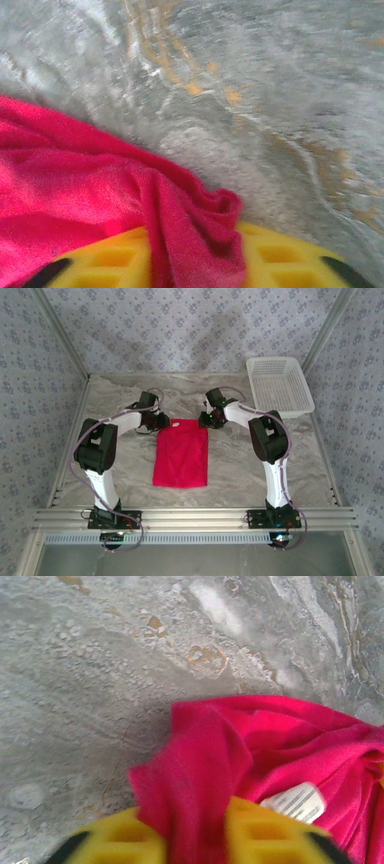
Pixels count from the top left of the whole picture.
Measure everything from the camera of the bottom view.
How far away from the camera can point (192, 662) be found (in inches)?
4.36

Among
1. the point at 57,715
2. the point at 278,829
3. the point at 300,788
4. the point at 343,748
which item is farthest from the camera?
the point at 343,748

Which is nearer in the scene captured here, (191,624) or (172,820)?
(172,820)

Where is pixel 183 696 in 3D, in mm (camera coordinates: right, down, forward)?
(-5, -11, 111)

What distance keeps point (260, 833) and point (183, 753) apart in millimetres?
41

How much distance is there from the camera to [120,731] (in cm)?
10.0

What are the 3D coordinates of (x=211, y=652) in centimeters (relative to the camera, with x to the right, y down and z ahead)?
(0.8, -3.3, 11.4)

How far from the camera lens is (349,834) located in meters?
0.15

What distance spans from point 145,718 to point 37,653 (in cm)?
4.6

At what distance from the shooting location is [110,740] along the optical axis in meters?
0.10

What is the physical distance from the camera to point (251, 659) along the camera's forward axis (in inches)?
4.94

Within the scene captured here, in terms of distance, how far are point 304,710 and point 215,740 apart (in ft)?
0.22

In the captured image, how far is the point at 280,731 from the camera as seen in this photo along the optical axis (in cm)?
13.3

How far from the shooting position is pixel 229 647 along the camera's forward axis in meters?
0.12

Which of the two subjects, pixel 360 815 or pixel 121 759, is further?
pixel 360 815

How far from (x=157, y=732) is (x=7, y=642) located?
6.3 centimetres

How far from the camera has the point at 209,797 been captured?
8.4cm
